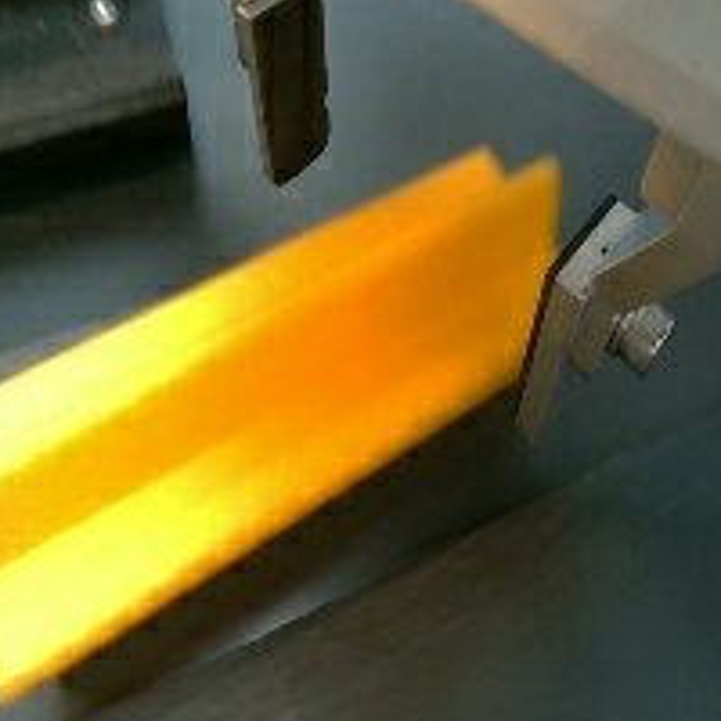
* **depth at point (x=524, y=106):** 232mm
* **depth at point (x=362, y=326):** 133mm
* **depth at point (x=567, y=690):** 103mm
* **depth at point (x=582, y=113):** 231mm
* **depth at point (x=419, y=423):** 138mm
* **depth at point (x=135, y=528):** 123mm
